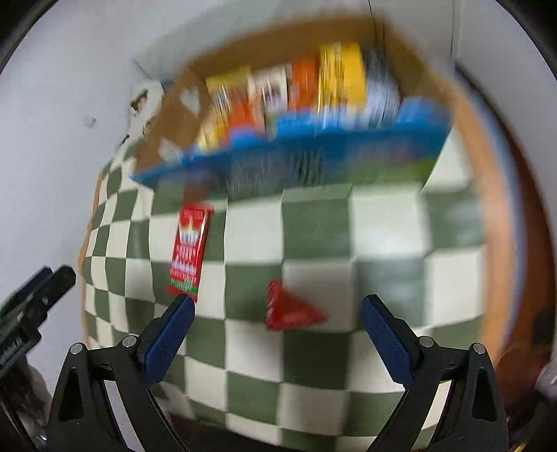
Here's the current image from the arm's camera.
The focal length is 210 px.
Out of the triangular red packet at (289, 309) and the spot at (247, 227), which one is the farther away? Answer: spot at (247, 227)
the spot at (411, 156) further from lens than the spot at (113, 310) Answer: no
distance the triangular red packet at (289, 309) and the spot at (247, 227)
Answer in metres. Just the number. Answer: 0.112
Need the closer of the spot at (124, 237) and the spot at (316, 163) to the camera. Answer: spot at (316, 163)
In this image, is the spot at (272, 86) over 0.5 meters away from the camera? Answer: no
